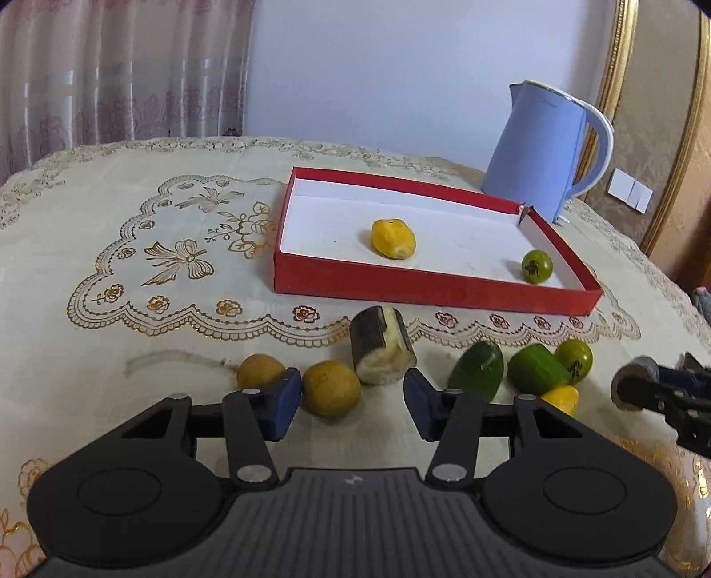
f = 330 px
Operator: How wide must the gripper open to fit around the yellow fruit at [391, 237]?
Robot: Roughly 4.1 cm.
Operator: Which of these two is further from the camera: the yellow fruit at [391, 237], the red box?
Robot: My answer is the red box.
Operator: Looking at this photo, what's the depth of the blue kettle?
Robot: Close to 44.3 cm.
